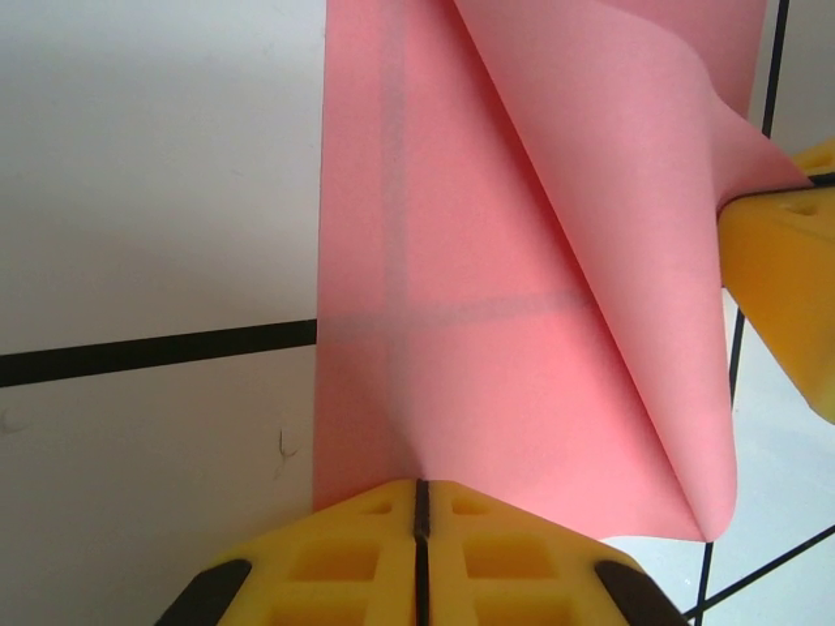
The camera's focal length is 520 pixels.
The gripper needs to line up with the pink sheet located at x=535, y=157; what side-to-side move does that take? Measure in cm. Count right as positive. +1.9
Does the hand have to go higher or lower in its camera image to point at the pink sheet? up
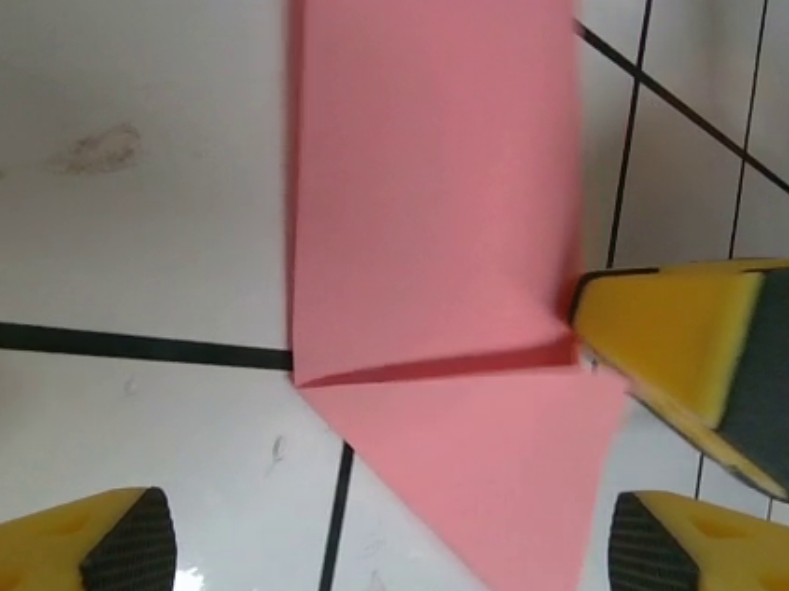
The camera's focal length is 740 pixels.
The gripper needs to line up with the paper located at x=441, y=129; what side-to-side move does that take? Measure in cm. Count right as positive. +1.1
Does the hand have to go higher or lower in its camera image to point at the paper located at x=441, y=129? up
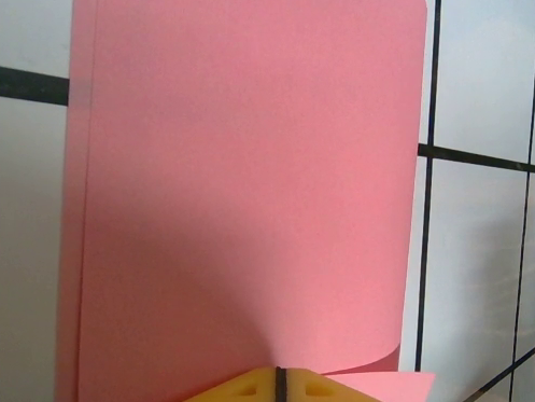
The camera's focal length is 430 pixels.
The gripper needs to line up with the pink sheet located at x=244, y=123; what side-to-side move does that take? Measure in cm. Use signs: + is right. -0.8
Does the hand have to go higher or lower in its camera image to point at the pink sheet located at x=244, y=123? up
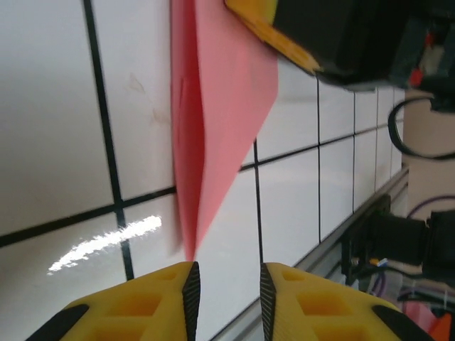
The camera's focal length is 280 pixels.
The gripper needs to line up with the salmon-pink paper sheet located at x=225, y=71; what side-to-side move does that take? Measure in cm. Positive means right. -0.3
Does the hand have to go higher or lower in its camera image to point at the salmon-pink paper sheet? up
